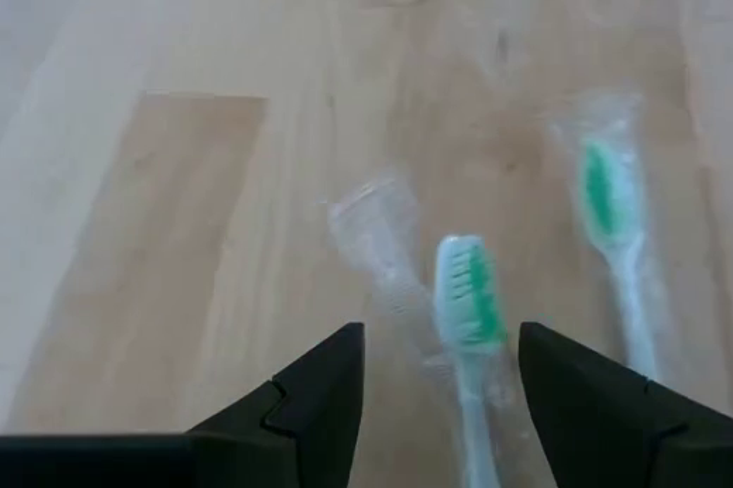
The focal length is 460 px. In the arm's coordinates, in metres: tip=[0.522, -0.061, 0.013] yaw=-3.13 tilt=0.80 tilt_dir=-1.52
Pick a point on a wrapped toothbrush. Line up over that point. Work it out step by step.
Wrapped toothbrush: at (468, 318)
Where the gripper would land: (439, 350)
Gap right in the image ≈ 0.007 m
Gap up in the image ≈ 0.008 m
Image right, in the arm's axes = (cos(yaw), sin(yaw)) = (cos(-3.13), sin(-3.13)) = (-1.000, -0.012)
Image up, in the arm's axes = (-sin(yaw), cos(yaw)) = (0.012, -1.000)
Move = gap right × image right + gap up × image up = 0.007 × (-1.000, -0.012) + 0.008 × (0.012, -1.000) = (-0.007, -0.008) m
Goal = tip + move = (0.522, -0.061) + (-0.007, -0.008) = (0.515, -0.069) m
Distance to move = √((-0.007)² + (-0.008)²) = 0.011 m
Lined up already (within 0.02 m)? 0.011 < 0.02, so yes
